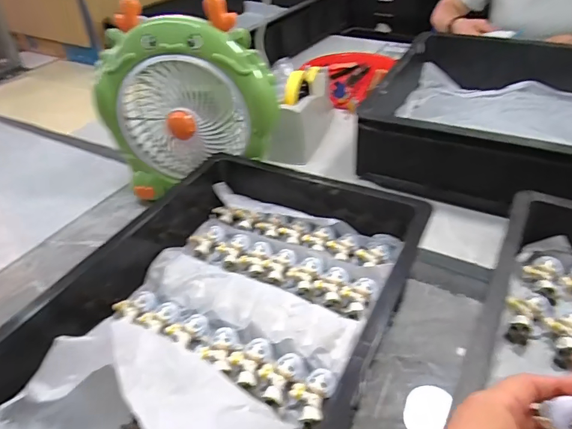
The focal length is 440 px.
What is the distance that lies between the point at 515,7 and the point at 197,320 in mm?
1170

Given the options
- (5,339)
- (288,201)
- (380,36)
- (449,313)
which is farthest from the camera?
(380,36)

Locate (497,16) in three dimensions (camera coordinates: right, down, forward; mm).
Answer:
(570, -533, 1161)

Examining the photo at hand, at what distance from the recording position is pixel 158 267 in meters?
0.513

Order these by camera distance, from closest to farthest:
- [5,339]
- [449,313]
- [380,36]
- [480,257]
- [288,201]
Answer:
1. [5,339]
2. [449,313]
3. [480,257]
4. [288,201]
5. [380,36]

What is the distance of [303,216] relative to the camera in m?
0.579

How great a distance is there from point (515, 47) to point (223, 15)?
57.5cm

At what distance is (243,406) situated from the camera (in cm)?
34.9

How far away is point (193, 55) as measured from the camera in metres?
0.542

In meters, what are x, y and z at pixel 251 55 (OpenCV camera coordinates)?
(-0.043, -0.199, 0.544)

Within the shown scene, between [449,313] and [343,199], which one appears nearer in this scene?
[449,313]

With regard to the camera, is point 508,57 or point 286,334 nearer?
point 286,334

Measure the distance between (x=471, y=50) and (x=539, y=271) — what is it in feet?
1.668

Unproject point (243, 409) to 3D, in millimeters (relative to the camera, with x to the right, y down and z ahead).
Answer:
(-34, 154, 346)

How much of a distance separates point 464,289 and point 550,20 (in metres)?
0.962

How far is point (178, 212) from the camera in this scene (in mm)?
577

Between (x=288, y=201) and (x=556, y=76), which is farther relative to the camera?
(x=556, y=76)

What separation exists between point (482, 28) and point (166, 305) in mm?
973

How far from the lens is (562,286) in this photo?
1.599 ft

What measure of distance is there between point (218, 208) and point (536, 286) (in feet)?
1.315

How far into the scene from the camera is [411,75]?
83.1 cm

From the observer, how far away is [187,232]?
57.0cm

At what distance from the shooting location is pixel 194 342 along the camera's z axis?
0.450 metres
